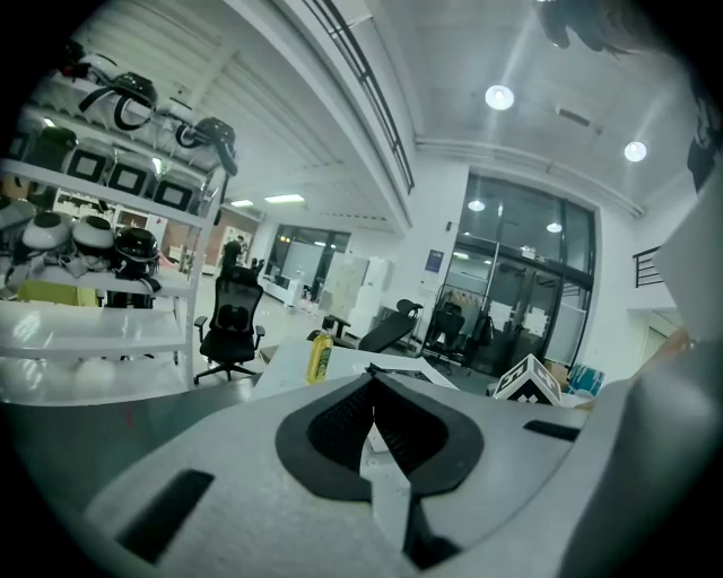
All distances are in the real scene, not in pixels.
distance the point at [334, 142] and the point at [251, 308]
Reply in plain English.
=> Best guess: 1.97 m.
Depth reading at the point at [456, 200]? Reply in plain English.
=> 3.32 m.
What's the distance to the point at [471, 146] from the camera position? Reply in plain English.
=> 2.79 m from the camera.
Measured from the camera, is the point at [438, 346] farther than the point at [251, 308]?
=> yes
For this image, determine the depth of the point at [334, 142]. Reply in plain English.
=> About 1.41 m from the camera.
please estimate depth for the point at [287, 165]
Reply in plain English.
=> 2.36 m, roughly.
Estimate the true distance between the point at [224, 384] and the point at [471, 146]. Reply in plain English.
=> It's about 5.55 m.
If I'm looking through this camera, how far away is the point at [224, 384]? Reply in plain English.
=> It's about 1.02 m away.
